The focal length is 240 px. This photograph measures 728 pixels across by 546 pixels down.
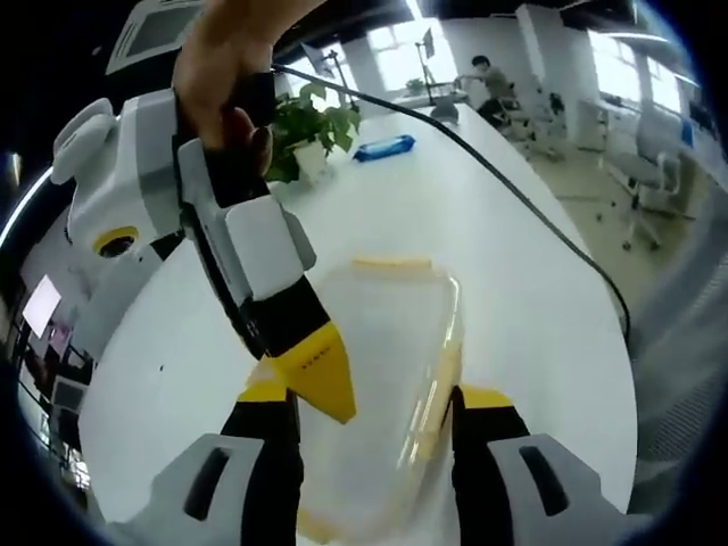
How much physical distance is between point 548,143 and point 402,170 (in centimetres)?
298.4

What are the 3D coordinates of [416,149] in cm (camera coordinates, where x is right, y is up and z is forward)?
(12.7, 34.1, 59.9)

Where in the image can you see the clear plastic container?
(381, 341)

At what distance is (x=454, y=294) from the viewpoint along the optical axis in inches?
8.80

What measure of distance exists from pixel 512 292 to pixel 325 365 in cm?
19.2

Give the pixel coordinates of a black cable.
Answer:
[494, 172]

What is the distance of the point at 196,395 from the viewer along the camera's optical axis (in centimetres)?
21.6

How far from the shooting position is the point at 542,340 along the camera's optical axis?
15.9cm

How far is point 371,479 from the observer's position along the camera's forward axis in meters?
0.126

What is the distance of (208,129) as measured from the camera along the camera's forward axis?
69mm

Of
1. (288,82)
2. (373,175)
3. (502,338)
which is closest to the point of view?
(502,338)

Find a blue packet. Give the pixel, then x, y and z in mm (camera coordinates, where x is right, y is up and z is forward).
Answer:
[385,147], at (39, 350, 608)

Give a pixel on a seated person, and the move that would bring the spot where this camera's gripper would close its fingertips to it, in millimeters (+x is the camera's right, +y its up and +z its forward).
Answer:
(489, 82), offset (1536, 2511, 1970)

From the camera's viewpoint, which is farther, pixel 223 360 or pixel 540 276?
pixel 223 360

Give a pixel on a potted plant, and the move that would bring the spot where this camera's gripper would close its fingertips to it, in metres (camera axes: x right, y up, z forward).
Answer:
[312, 125], offset (-0.140, 0.407, 0.369)

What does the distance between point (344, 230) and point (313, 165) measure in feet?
0.897

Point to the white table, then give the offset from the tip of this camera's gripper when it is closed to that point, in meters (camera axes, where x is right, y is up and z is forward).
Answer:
(523, 296), offset (0.147, 0.028, 0.071)

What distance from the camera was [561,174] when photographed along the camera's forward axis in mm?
1707

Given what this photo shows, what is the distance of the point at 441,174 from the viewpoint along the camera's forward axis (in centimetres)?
42.9

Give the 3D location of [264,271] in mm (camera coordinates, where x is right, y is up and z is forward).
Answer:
(-34, 1, 72)

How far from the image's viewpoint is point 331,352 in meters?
0.088

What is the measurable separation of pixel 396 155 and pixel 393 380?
0.585 m

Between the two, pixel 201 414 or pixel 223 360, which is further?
pixel 223 360
